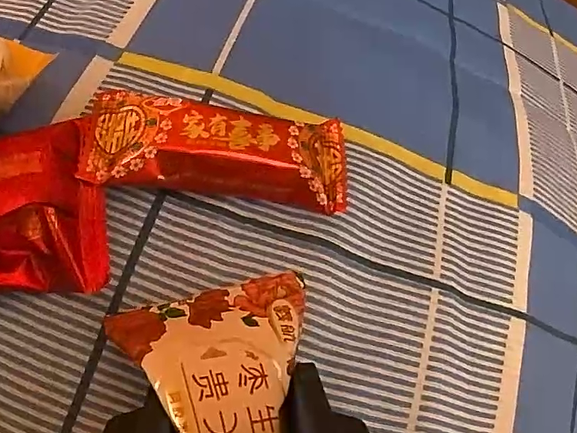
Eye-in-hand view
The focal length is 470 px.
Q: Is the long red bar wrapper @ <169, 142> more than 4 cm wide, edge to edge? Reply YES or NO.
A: NO
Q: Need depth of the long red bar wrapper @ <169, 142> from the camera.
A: Roughly 13.1 cm
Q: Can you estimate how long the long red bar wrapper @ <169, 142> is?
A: Roughly 8.1 cm
